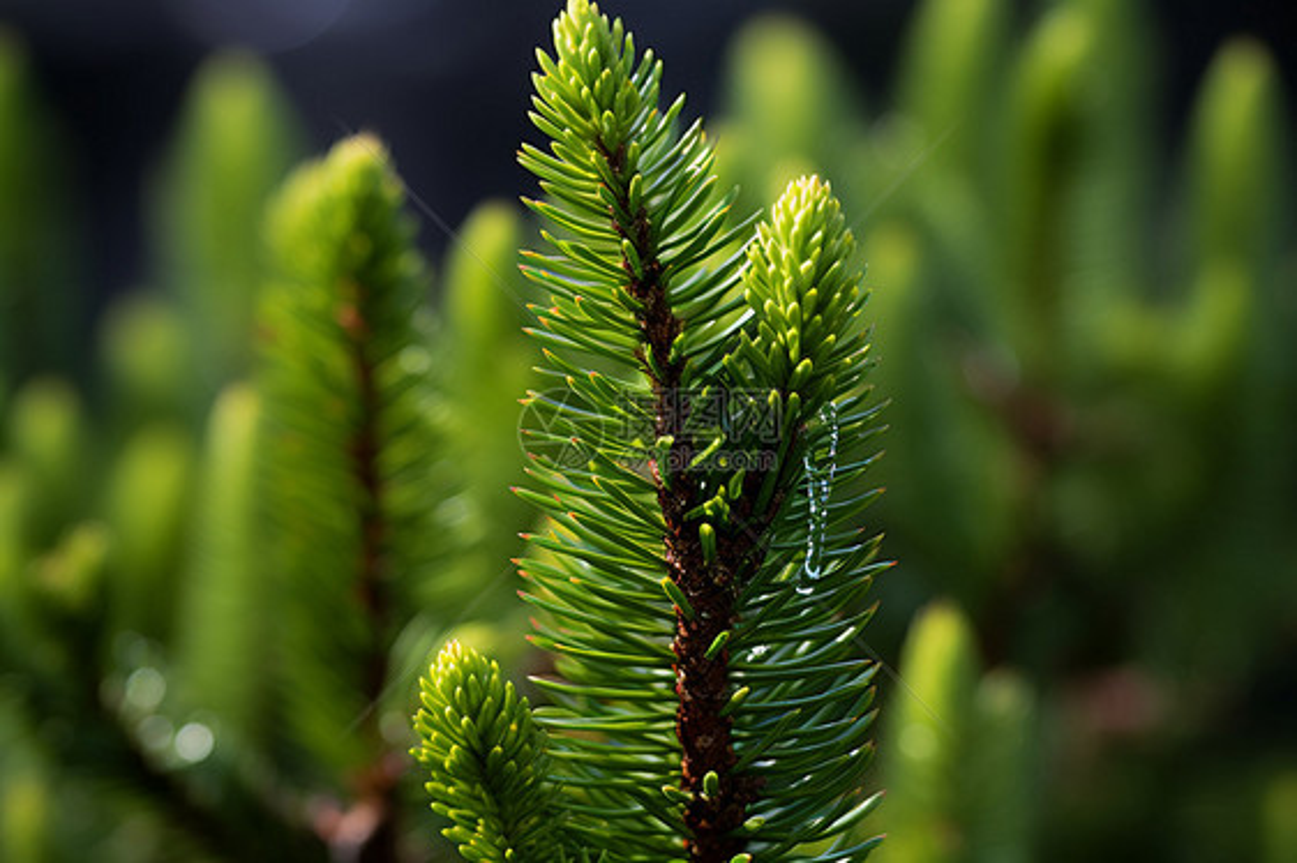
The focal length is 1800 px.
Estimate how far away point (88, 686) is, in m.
0.251
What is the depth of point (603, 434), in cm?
18.6
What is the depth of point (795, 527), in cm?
18.4
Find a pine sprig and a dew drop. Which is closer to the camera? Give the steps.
Pine sprig: at (349, 455), depth ≈ 25.1 cm
Dew drop: at (818, 501), depth ≈ 18.2 cm
Compare the depths: 18.2 < 25.1
Closer to the camera: dew drop
